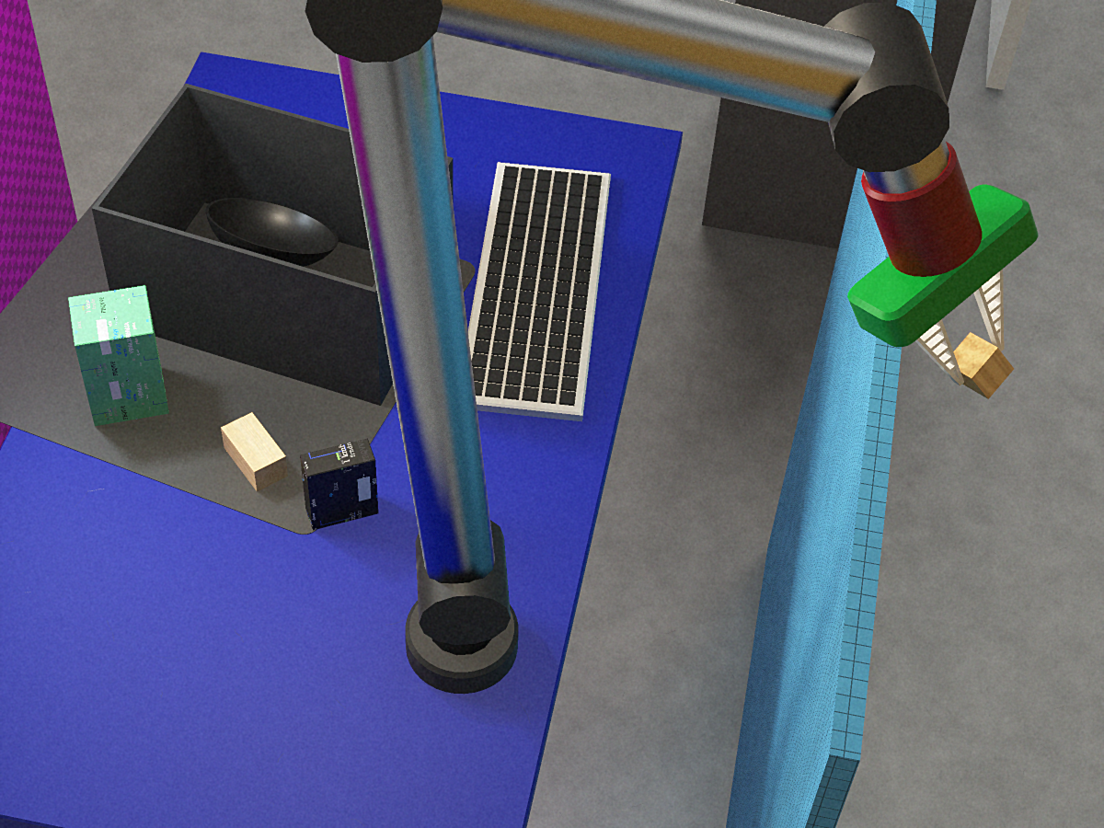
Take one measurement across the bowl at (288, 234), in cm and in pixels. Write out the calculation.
True size ≈ 13.8 cm
Endpoints: (206, 210), (334, 248)
Size in the image = √((334 − 206)² + (248 − 210)²) = 134 px
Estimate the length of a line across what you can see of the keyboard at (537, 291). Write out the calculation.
True size ≈ 12.8 cm
Endpoints: (476, 284), (595, 298)
Size in the image = √((595 − 476)² + (298 − 284)²) = 120 px
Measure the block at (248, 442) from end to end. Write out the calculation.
True size ≈ 7.3 cm
Endpoints: (233, 422), (276, 481)
Size in the image = √((276 − 233)² + (481 − 422)²) = 73 px
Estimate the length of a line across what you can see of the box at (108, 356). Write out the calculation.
True size ≈ 7.4 cm
Endpoints: (79, 362), (157, 348)
Size in the image = √((157 − 79)² + (362 − 348)²) = 79 px
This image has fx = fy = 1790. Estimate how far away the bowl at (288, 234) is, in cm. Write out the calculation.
Distance from the camera = focal length × true size ÷ size in the image = 1790 × 13.8 ÷ 134 = 184.3 cm
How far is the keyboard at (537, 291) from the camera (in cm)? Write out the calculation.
Distance from the camera = focal length × true size ÷ size in the image = 1790 × 12.8 ÷ 120 = 190.9 cm
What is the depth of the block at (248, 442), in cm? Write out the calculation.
Distance from the camera = focal length × true size ÷ size in the image = 1790 × 7.3 ÷ 73 = 179.0 cm
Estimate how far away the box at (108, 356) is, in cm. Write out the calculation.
Distance from the camera = focal length × true size ÷ size in the image = 1790 × 7.4 ÷ 79 = 167.7 cm
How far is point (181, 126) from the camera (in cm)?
188.2
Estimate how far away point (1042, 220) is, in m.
3.202
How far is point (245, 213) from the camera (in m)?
1.913
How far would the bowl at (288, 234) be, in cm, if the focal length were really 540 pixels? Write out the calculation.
Distance from the camera = focal length × true size ÷ size in the image = 540 × 13.8 ÷ 134 = 55.6 cm
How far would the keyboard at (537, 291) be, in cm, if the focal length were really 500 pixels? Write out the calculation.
Distance from the camera = focal length × true size ÷ size in the image = 500 × 12.8 ÷ 120 = 53.3 cm
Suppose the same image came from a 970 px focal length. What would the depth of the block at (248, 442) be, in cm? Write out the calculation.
Distance from the camera = focal length × true size ÷ size in the image = 970 × 7.3 ÷ 73 = 97.0 cm
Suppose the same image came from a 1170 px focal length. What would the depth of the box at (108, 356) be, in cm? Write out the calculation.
Distance from the camera = focal length × true size ÷ size in the image = 1170 × 7.4 ÷ 79 = 109.6 cm
